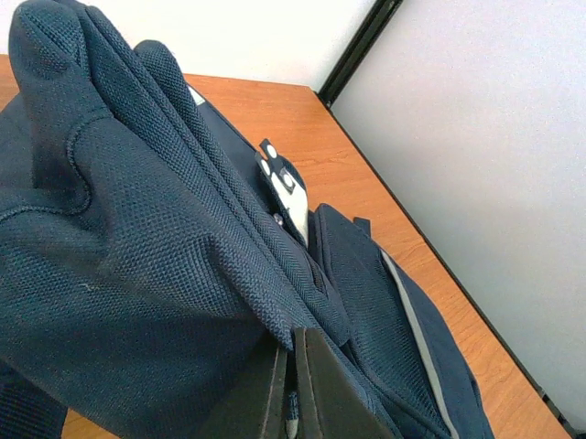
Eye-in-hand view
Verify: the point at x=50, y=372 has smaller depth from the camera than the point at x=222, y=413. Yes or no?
No.
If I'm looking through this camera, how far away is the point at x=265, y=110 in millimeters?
601 mm.
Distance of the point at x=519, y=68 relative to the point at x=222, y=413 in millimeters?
631 mm.
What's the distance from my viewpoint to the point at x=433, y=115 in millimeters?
625 mm.
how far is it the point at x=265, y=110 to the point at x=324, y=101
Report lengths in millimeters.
226 mm.
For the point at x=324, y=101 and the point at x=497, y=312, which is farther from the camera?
The point at x=324, y=101.
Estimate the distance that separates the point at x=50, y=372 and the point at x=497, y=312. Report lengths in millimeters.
650 mm.
